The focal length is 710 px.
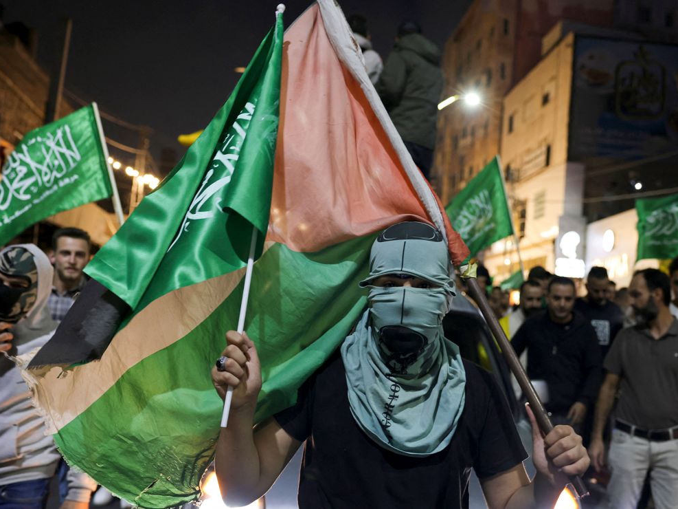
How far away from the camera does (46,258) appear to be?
12.1ft

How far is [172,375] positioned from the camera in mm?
2522

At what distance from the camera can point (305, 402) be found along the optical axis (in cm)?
248

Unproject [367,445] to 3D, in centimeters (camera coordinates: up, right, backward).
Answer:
(-62, 9, -231)

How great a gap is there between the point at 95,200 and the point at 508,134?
134 feet

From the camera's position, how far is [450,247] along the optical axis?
2851 millimetres

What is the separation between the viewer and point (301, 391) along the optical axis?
251 cm

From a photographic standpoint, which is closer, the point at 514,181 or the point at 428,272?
the point at 428,272

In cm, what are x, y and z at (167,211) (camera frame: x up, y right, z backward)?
(16, -62, -258)

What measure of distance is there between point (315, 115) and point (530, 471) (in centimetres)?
207

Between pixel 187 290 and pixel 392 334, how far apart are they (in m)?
0.79

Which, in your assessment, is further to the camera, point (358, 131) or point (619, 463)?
point (619, 463)

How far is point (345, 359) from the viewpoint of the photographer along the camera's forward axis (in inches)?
95.9

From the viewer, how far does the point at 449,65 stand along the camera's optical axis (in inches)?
2779

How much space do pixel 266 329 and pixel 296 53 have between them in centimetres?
113

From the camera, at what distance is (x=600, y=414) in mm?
5667

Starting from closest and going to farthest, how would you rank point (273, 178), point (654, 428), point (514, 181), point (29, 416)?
point (273, 178) → point (29, 416) → point (654, 428) → point (514, 181)

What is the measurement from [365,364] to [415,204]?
2.50 feet

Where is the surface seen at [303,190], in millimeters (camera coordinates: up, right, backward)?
(244, -134, -2732)

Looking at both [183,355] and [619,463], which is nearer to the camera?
[183,355]

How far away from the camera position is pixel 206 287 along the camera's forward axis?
2.59 m

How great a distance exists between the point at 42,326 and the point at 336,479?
2157 millimetres

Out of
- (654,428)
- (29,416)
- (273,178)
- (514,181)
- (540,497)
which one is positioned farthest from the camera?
(514,181)
